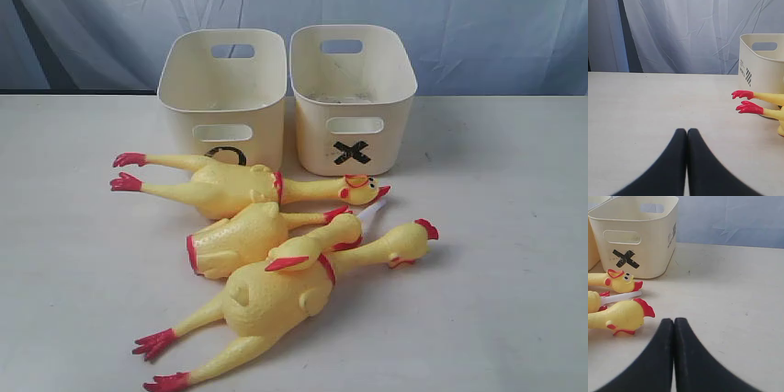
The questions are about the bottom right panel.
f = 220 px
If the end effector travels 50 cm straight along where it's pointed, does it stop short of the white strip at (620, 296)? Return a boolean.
false

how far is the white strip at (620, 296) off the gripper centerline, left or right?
left: 100 mm

